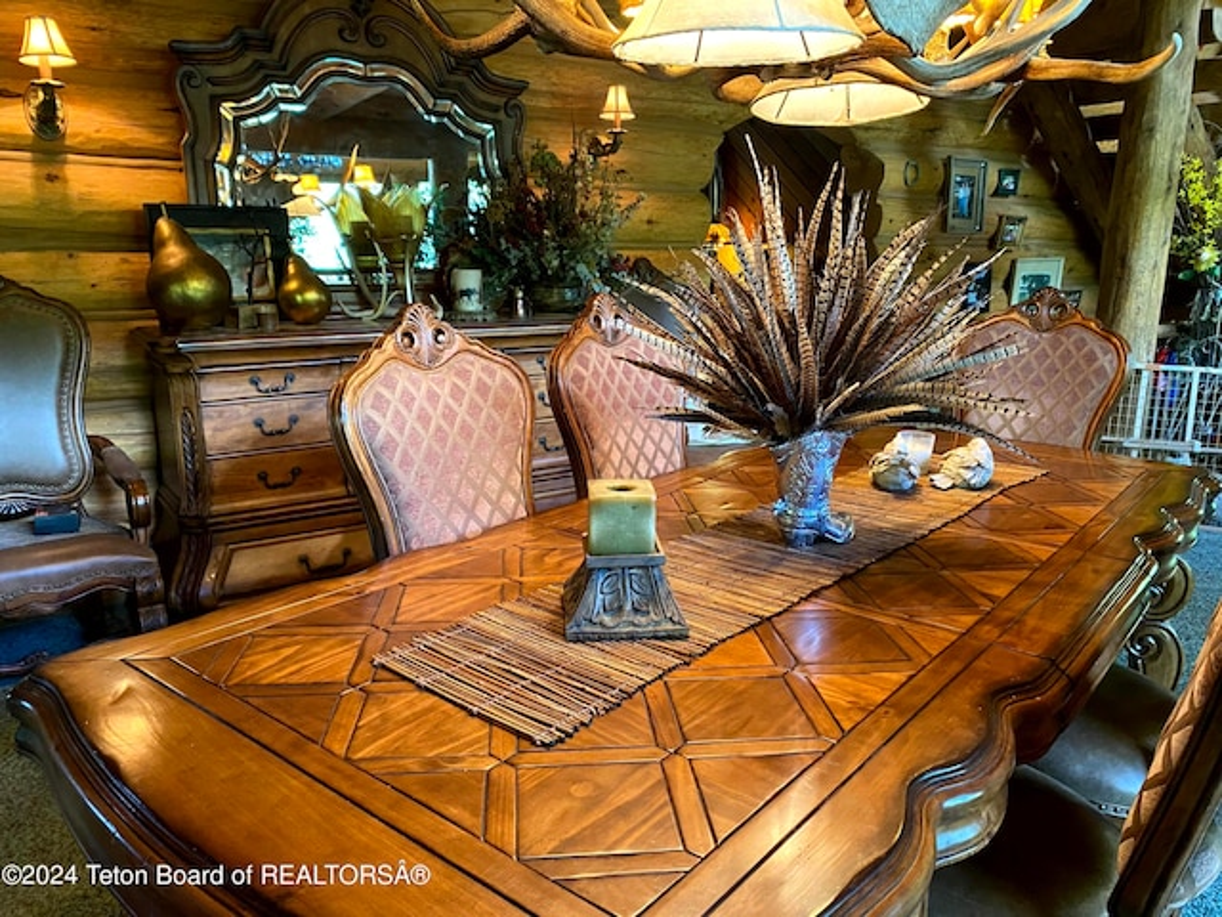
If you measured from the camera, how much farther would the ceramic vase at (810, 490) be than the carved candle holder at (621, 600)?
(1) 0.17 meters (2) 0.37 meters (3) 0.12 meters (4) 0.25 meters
(2) 0.37 meters
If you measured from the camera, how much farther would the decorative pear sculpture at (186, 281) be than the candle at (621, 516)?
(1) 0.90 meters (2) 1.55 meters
(2) 1.55 meters
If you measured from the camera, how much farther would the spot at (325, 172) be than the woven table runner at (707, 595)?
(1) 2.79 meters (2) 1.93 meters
(2) 1.93 meters
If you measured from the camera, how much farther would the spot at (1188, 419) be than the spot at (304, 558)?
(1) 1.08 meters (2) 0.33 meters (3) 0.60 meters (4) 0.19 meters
(1) 1.08 meters
